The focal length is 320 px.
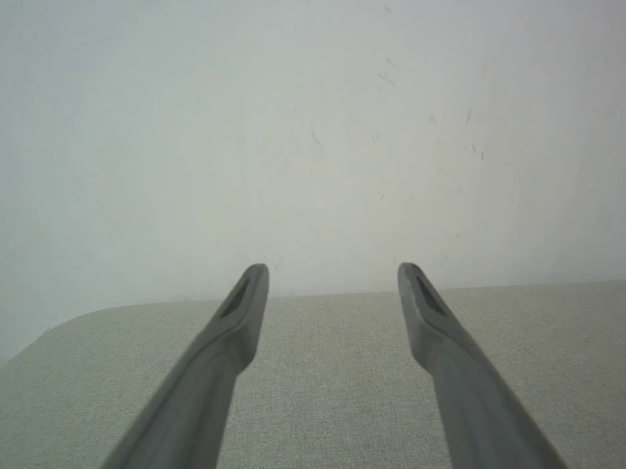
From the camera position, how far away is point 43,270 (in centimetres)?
63.7

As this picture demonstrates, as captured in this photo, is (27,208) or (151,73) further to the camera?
(27,208)

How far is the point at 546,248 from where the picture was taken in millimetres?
596

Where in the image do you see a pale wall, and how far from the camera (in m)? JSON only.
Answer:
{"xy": [319, 130], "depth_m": 0.532}

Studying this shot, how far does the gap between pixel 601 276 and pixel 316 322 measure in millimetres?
645

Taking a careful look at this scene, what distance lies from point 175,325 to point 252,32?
43.3 centimetres

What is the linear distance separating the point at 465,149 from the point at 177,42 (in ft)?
1.624

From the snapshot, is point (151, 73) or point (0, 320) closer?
point (151, 73)

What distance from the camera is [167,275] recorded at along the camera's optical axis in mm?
635

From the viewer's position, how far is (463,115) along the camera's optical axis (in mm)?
514

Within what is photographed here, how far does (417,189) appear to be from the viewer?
0.562 meters

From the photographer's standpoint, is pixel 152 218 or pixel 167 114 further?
pixel 152 218

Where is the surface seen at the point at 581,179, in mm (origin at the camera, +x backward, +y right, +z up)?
(-546, 501, 103)

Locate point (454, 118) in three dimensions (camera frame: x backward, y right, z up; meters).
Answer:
(-0.517, 0.237, 0.197)

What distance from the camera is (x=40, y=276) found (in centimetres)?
64.1

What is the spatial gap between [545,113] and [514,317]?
0.379m

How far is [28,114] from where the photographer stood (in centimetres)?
53.6

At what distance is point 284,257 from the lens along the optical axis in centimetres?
61.6
